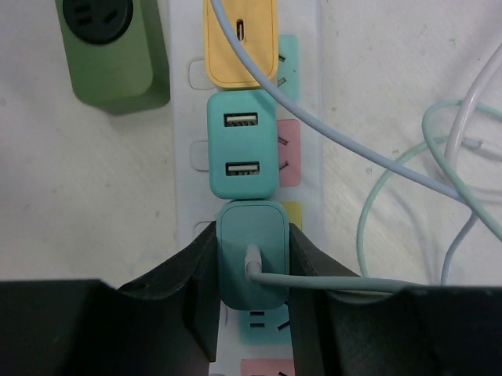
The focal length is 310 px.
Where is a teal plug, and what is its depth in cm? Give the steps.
Location: (243, 146)
Opposite edges: (240, 91), (245, 198)
Size in the image = √((245 − 240)² + (198 − 91)²) = 107 px
Actual size ≈ 4.0 cm
Depth = focal length × actual size / size in the image = 310 × 4.0 / 107 = 11.6 cm
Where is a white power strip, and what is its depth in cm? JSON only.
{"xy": [198, 207], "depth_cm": 16.1}
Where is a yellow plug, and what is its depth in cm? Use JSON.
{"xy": [252, 17], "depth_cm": 11.1}
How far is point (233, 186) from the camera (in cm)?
11.5
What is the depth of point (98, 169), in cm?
19.3
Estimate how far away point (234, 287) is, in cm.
12.0
